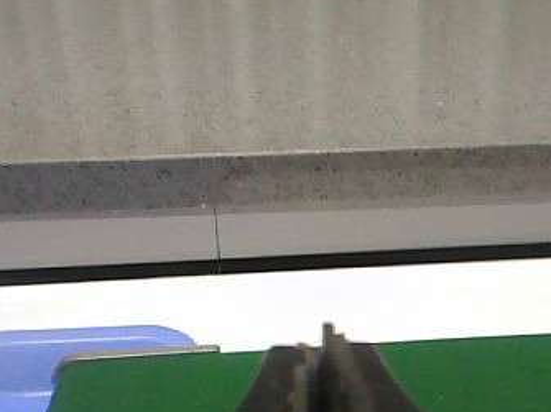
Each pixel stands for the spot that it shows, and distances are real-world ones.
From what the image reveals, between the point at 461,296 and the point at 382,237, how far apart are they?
0.262ft

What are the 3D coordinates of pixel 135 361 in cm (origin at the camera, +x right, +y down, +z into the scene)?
(-6.8, 7.6, 39.5)

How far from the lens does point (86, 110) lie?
63.4 centimetres

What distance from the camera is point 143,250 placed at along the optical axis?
0.598m

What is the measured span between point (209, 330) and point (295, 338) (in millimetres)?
57

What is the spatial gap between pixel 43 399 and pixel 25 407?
0.011 m

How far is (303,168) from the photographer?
557 mm

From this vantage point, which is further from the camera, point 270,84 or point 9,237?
point 270,84

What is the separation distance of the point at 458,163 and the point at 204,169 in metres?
0.176

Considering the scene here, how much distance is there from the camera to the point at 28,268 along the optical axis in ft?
1.974

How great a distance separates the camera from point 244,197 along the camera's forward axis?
568mm

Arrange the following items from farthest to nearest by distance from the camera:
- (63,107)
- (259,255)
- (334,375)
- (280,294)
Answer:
(63,107)
(259,255)
(280,294)
(334,375)

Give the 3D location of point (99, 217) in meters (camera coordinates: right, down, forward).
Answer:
(-0.124, 0.008, 0.580)

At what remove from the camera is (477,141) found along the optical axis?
0.555 meters

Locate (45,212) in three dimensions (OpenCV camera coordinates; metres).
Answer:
(-0.160, 0.005, 0.571)

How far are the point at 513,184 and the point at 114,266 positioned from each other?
298mm

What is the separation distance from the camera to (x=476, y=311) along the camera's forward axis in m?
0.529

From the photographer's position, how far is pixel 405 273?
57.4cm

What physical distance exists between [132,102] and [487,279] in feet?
1.011

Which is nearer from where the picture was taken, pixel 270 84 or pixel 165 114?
pixel 165 114

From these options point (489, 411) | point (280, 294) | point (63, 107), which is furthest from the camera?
point (63, 107)

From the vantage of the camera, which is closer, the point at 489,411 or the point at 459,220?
the point at 489,411

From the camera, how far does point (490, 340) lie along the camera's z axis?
393mm
